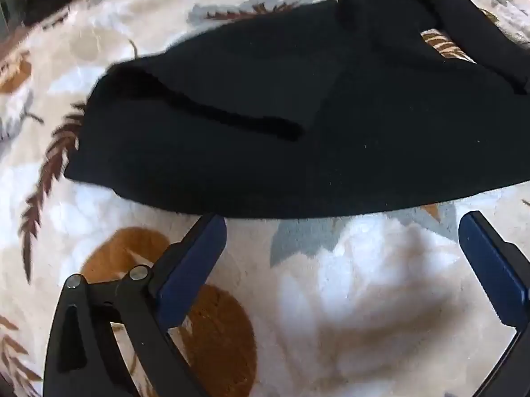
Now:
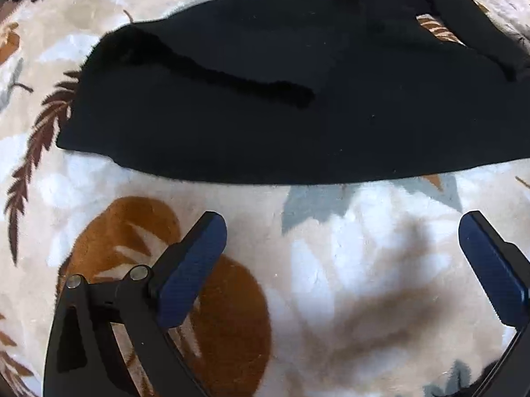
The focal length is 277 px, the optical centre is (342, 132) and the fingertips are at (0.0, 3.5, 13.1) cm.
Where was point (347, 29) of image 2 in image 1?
[346, 53]
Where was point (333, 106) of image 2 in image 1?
[326, 137]
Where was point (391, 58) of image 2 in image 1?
[391, 81]
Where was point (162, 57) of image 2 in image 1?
[159, 91]
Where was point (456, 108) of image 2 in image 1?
[459, 129]
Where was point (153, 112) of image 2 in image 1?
[151, 147]
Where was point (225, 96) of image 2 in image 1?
[219, 130]
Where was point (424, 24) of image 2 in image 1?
[429, 40]
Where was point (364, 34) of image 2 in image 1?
[364, 56]
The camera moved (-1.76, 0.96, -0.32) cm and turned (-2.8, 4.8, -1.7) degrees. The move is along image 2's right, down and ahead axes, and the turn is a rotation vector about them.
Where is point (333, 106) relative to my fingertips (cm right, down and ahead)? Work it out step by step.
Match in image 1: (326, 137)
Lens distortion: small
Without the rotation = (326, 137) rotated by (2.8, -4.8, 1.7) degrees = (303, 123)
Parallax in x = 303 - 333 = -30 px
Pixels from centre = 303 - 342 = -39 px
Depth = (focal length * move right - pixels from centre * move ahead) / parallax = (277 * (-1.76) - (-39) * (-0.32)) / (-30) = (-487.52 - 12.48) / (-30) = -500 / (-30) = 16.7 cm
Right of the camera = (x - centre x) * depth / focal length = (333 - 342) * 16.7 / 277 = -0.5 cm
Down from the camera = (y - centre y) * depth / focal length = (106 - 132) * 16.7 / 277 = -1.6 cm
From the fingertips = (right, down, depth) - fingertips = (-0.5, -1.6, 16.7) - (0.0, 3.5, 13.1) = (-0.5, -5.1, 3.6) cm
Would the fingertips close on that exact spot? no
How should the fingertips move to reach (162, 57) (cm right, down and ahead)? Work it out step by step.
Match in image 1: (159, 91)
Lens distortion: large, but it has little effect on this depth
Without the rotation = (159, 91) rotated by (2.8, -4.8, 1.7) degrees = (123, 68)
Parallax in x = 123 - 162 = -39 px
Pixels from centre = 123 - 342 = -219 px
Depth = (focal length * move right - pixels from centre * move ahead) / parallax = (277 * (-1.76) - (-219) * (-0.32)) / (-39) = (-487.52 - 70.08) / (-39) = -557.6 / (-39) = 14.3 cm
Right of the camera ~ -11.3 cm
Down from the camera ~ -4.7 cm
From the fingertips = (right, down, depth) - fingertips = (-11.3, -4.7, 14.3) - (0.0, 3.5, 13.1) = (-11.3, -8.2, 1.2) cm
Would the fingertips close on that exact spot? no
